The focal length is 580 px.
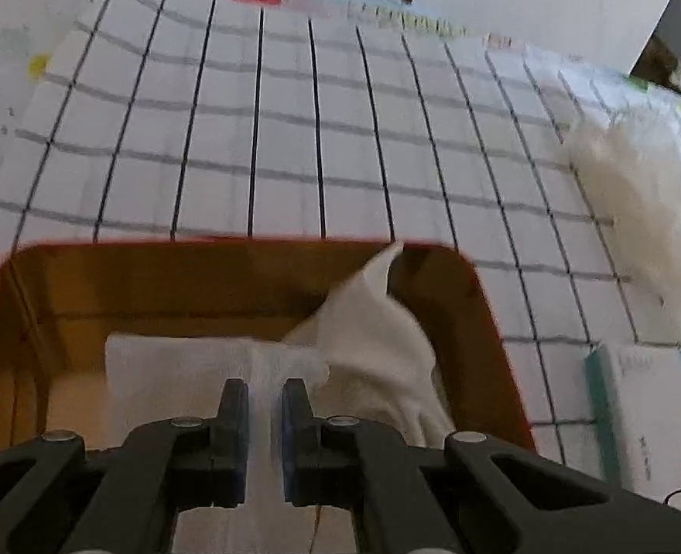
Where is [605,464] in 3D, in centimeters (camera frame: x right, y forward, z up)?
(13.4, 25.6, -9.2)

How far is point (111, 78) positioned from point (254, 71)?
95 millimetres

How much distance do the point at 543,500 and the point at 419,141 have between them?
30.9 cm

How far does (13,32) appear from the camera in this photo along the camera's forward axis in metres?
0.334

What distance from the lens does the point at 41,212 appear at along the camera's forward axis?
26.0cm

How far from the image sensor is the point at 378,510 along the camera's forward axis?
7.4cm

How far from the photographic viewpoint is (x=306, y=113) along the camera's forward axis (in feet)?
1.154

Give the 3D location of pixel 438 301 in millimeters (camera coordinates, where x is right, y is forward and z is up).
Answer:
(41, 242, -10)

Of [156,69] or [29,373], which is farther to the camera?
[156,69]

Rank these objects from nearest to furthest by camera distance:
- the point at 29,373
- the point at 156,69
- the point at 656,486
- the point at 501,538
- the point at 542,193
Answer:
the point at 501,538 → the point at 29,373 → the point at 656,486 → the point at 156,69 → the point at 542,193

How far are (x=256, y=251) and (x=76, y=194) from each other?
0.124 metres

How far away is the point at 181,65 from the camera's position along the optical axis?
1.152 ft

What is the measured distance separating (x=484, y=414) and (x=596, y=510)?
0.149m

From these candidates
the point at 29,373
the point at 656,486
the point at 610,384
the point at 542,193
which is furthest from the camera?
the point at 542,193

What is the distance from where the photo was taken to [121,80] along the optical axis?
32.6 cm

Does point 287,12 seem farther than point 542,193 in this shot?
Yes

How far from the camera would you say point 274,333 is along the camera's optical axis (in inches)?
9.84

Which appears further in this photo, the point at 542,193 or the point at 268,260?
the point at 542,193

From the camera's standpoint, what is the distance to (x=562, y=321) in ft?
1.013

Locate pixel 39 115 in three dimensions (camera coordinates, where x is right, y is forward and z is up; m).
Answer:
(-0.167, 0.285, 0.091)

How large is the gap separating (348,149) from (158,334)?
0.168m

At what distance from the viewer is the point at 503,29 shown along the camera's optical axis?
120.1 cm

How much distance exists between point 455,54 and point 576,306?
0.238 m
